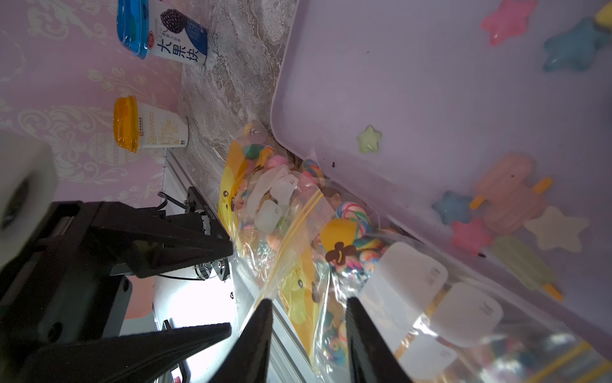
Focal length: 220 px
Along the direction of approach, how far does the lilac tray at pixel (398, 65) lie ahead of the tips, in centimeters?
Something like 12.0 centimeters.
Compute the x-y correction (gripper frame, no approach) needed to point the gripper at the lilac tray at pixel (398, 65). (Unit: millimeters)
It's 68 millimeters right and 92 millimeters up.
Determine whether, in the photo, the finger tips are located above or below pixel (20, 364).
The finger tips appear above pixel (20, 364) in the photo.
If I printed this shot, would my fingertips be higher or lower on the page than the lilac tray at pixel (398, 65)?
The fingertips are lower in the shot.
